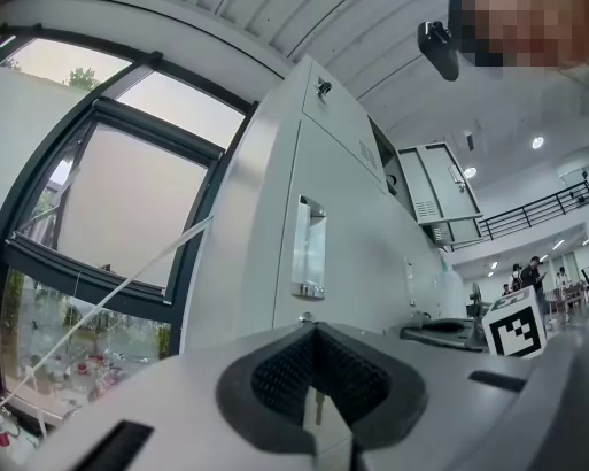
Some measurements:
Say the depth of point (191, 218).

Looks like 76.6 cm.

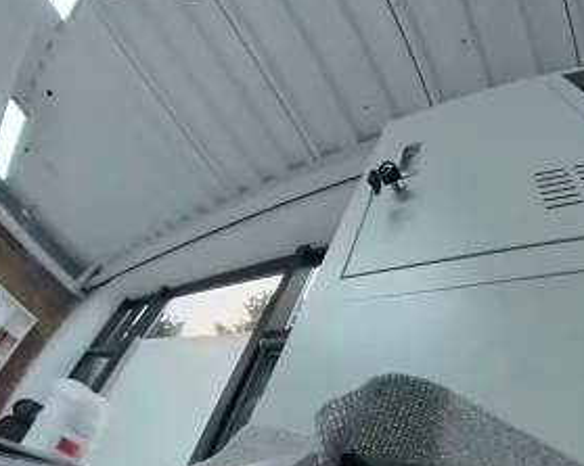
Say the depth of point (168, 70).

Looks like 195.1 cm.

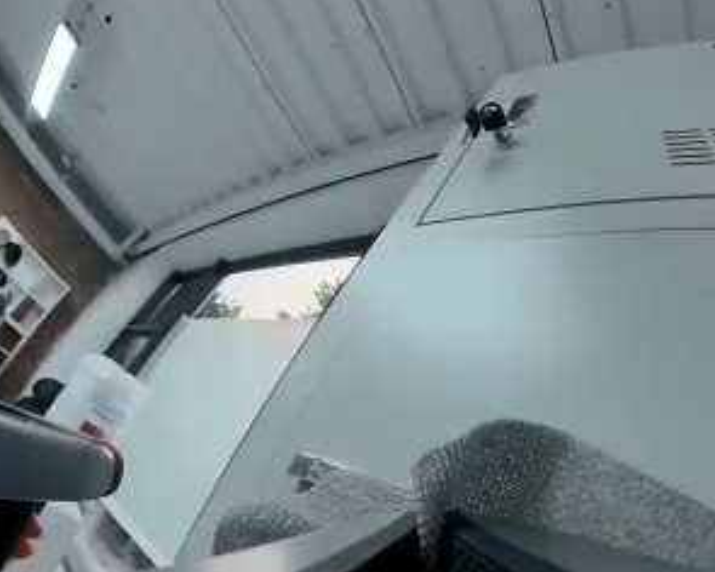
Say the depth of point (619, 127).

Looks like 24.1 cm.

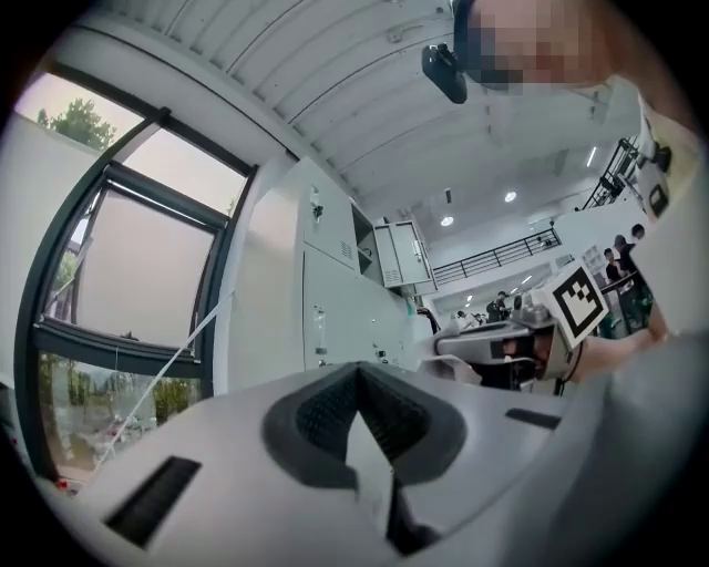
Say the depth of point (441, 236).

Looks like 614.9 cm.

